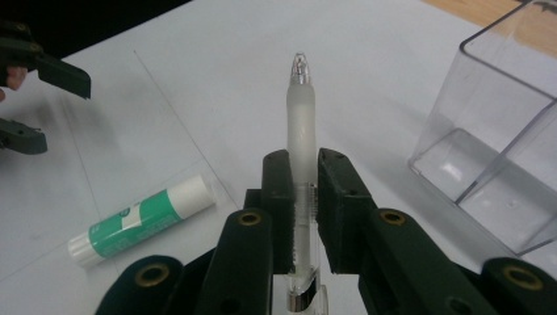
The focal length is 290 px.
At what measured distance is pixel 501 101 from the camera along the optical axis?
124 mm

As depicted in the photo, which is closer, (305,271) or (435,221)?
(305,271)

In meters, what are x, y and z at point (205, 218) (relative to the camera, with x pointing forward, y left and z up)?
(0.208, 0.052, -0.044)

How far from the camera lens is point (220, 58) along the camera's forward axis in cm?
31.3

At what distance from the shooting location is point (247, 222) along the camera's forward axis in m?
0.071

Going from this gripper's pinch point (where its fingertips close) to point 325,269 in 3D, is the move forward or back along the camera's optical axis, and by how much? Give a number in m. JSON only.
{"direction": "forward", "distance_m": 0.066}

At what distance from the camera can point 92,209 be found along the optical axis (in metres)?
0.228

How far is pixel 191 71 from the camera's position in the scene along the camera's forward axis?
0.307m

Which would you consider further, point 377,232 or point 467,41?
point 467,41

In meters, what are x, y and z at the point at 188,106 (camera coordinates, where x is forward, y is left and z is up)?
(0.278, 0.087, 0.050)

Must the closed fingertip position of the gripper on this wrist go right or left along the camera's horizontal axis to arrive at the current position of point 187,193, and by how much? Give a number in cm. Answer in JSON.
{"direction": "left", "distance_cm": 7.1}

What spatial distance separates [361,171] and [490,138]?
87 mm

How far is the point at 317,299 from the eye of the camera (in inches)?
3.33

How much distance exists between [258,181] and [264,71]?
12.8cm

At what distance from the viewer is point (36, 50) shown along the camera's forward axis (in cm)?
22.9

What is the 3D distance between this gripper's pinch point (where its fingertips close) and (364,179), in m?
0.112

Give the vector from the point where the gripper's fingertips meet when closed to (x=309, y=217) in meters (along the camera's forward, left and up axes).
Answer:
(-0.021, -0.001, -0.011)

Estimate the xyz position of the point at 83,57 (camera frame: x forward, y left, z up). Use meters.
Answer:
(0.348, 0.238, 0.124)

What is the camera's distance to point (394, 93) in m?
0.252

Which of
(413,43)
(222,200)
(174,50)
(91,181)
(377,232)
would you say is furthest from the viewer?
(174,50)

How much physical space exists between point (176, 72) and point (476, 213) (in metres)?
0.298

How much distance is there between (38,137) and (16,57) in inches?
3.50

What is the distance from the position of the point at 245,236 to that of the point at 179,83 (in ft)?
0.888

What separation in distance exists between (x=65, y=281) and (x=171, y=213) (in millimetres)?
90

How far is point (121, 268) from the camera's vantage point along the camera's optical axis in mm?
196

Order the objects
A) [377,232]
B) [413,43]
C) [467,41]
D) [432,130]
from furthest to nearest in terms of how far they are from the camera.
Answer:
[413,43], [432,130], [467,41], [377,232]

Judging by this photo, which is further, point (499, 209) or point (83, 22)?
point (83, 22)
